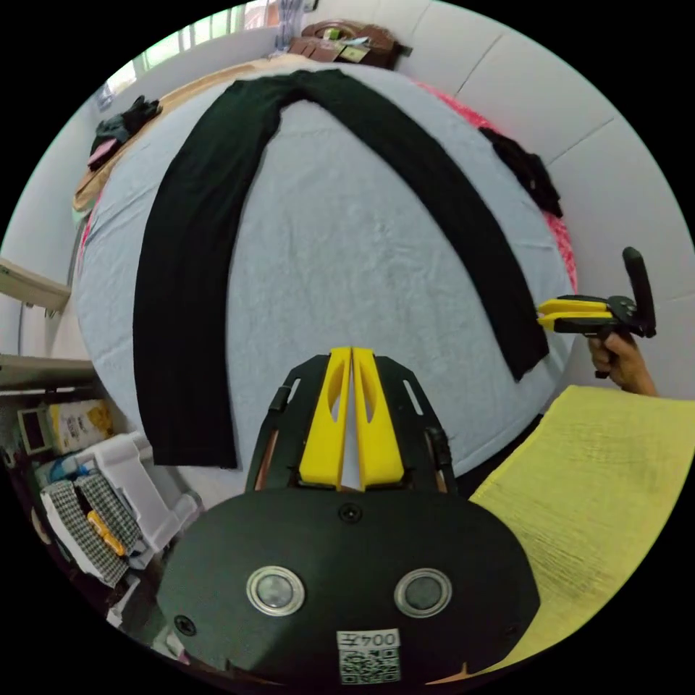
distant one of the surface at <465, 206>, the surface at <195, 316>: The surface at <465, 206>
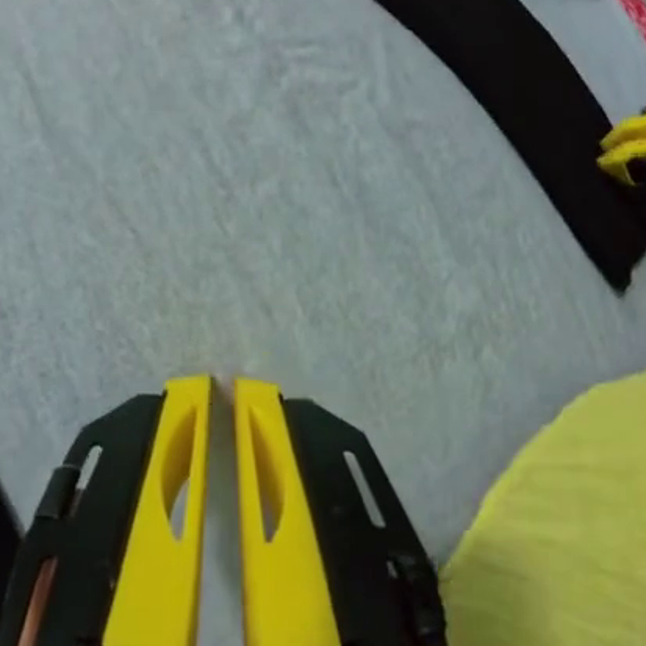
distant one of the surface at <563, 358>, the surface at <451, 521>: The surface at <563, 358>
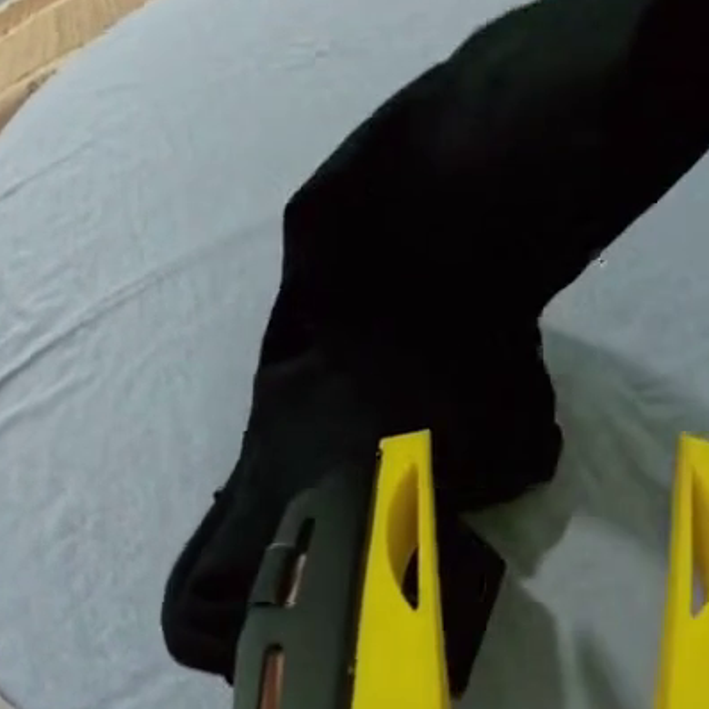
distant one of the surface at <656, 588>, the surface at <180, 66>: The surface at <180, 66>
